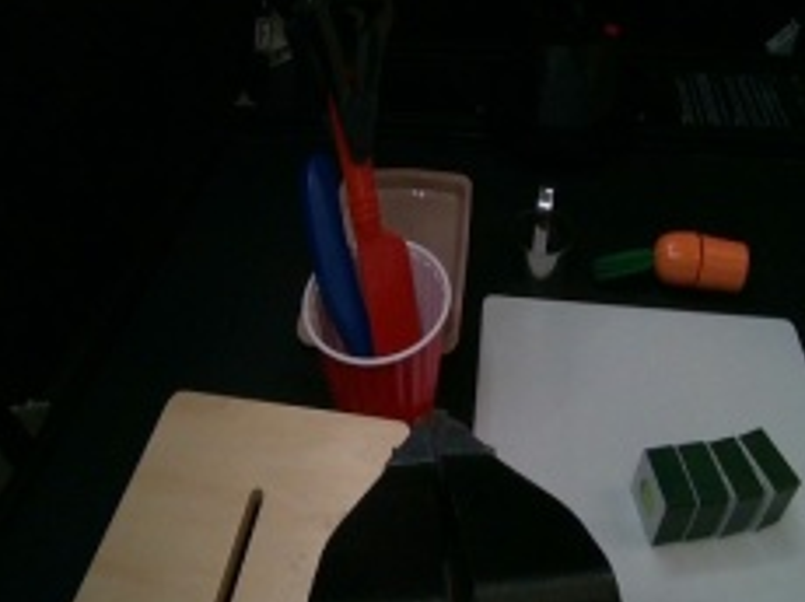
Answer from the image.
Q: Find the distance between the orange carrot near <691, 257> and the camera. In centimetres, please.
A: Roughly 47.7 centimetres.
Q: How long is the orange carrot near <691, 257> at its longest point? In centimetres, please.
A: Somewhere around 7.5 centimetres.
